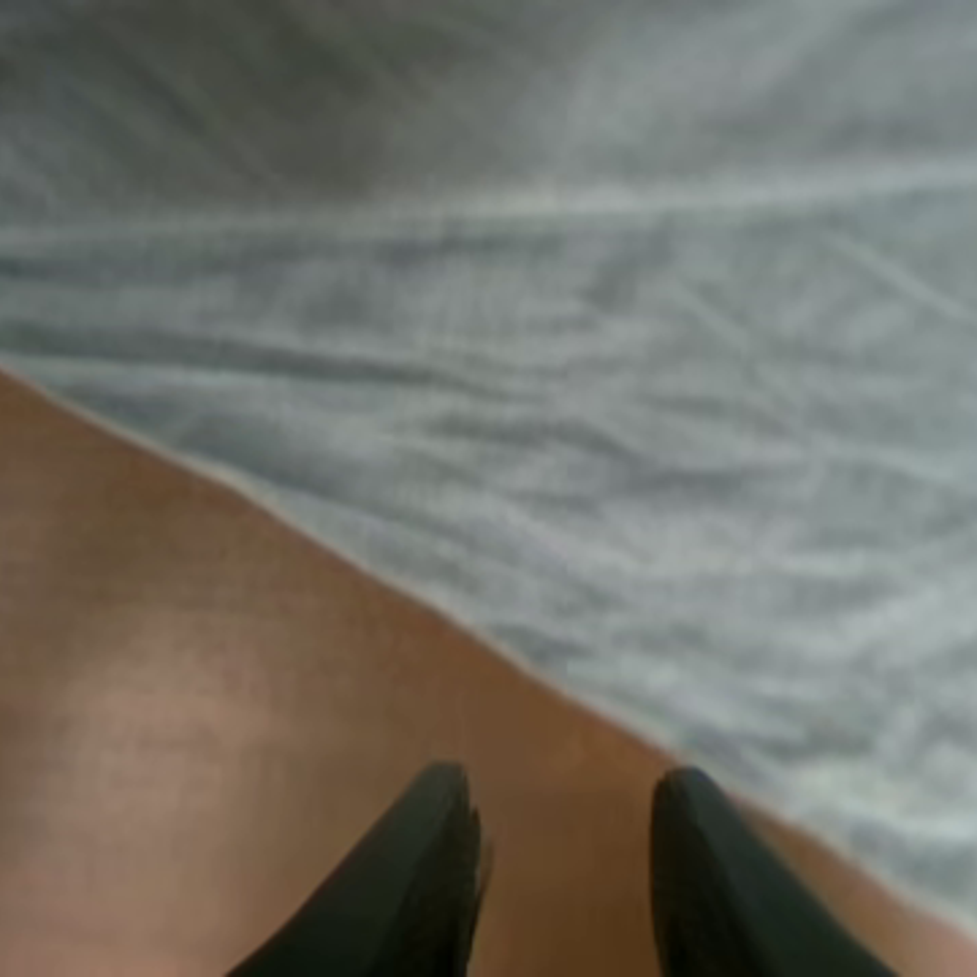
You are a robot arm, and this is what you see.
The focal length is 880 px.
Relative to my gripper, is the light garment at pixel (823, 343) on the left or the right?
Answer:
right
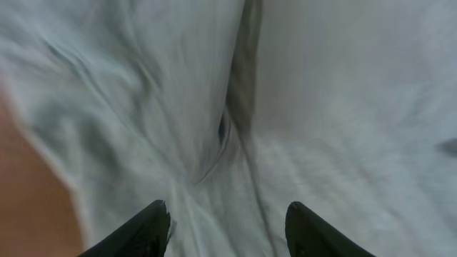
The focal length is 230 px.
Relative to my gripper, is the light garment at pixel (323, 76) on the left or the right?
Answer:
right
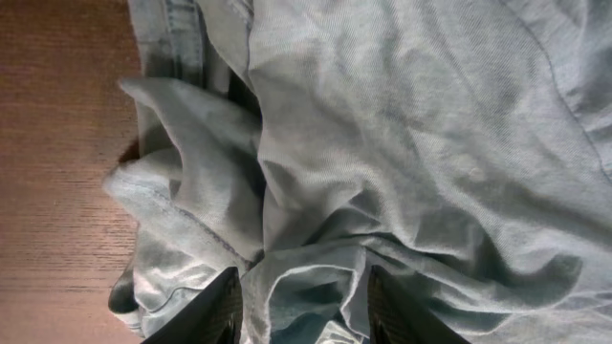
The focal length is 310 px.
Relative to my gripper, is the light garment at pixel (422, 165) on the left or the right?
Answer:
right
